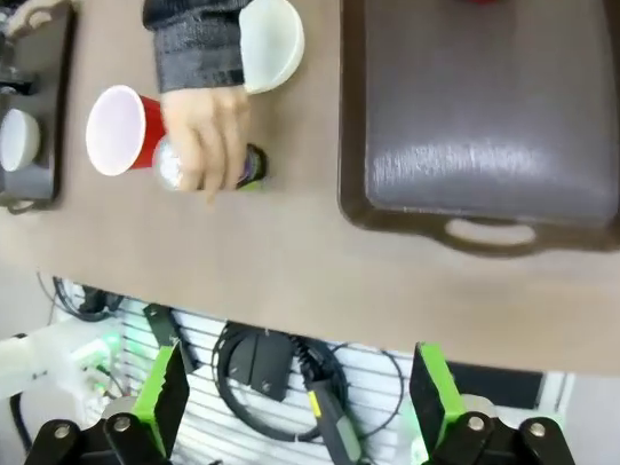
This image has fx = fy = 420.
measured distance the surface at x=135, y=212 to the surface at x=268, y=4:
33 cm.
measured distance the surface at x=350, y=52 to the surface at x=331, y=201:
15 cm.
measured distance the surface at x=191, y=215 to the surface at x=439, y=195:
30 cm.
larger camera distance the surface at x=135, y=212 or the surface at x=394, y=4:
The surface at x=135, y=212.
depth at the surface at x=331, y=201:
43 cm.
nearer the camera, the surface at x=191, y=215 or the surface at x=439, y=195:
The surface at x=439, y=195.
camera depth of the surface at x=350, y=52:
38 cm.
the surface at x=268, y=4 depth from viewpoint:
38 cm.
